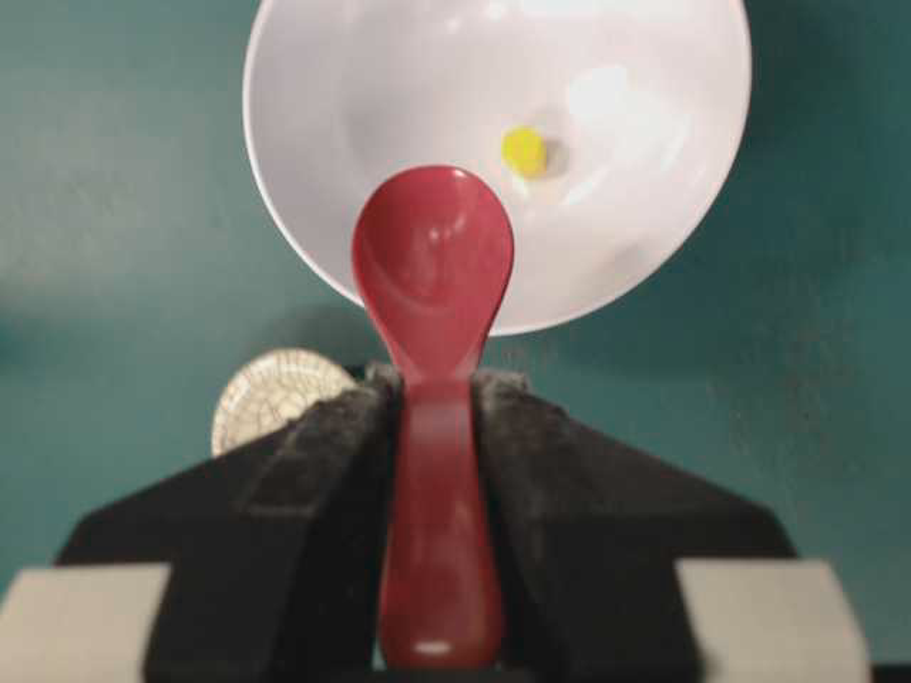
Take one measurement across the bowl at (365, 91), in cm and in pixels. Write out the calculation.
Actual span ~ 14.1 cm
Edges: (252, 167), (729, 167)
Span in pixels = 729 - 252 = 477 px
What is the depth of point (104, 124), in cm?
37.4
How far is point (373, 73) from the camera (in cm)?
31.8
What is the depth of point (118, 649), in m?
0.070
